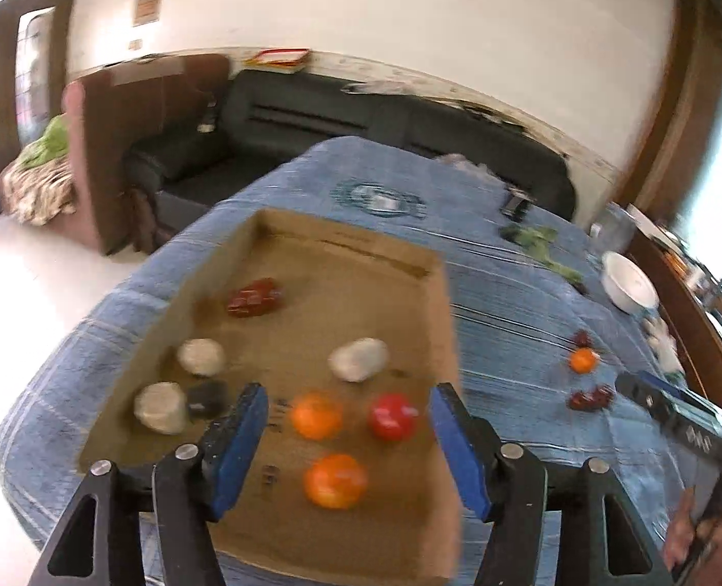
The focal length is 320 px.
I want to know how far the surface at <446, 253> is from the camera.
roughly 38.9 cm
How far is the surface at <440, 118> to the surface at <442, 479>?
roughly 141.8 cm
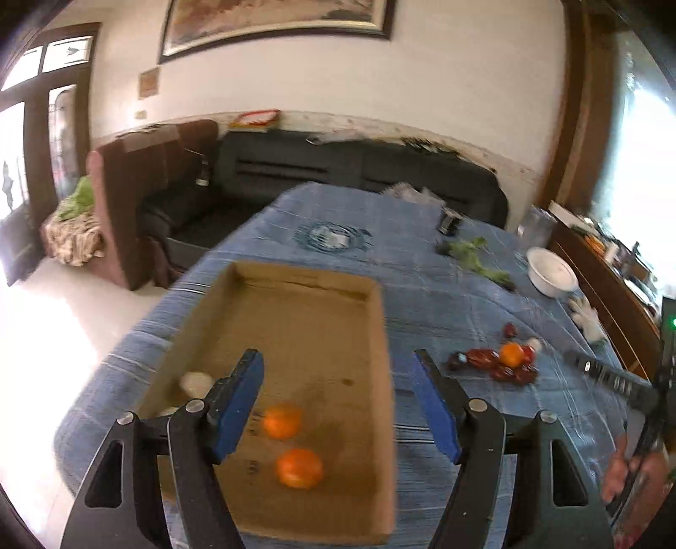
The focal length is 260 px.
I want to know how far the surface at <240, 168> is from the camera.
roughly 139.6 cm
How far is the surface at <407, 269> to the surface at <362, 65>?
roughly 147.8 cm
